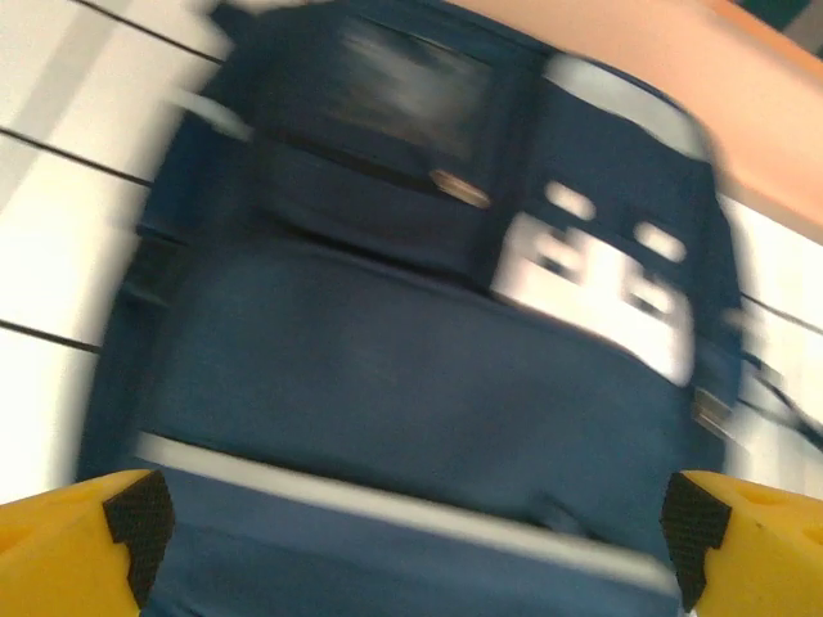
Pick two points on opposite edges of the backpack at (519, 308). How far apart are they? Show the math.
Actual size ≈ 35.4 cm
Edges: (112, 308), (740, 308)
Apparent size = 740 − 112 = 628 px
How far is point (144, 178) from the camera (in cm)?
30.0
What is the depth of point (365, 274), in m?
0.235
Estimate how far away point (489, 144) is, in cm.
29.0
